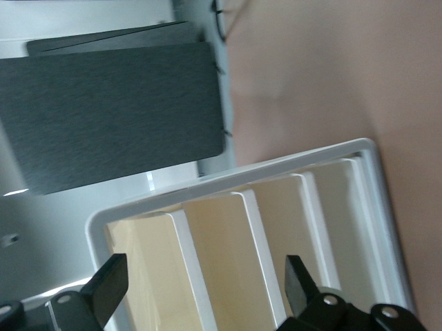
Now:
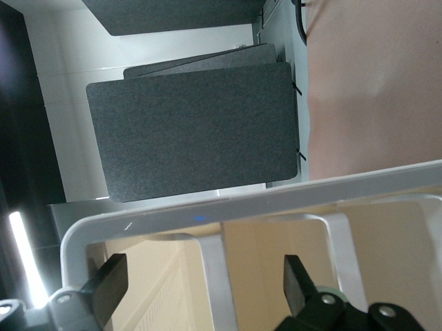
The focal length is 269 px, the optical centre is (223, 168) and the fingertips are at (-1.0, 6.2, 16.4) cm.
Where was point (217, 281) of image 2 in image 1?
[187, 243]
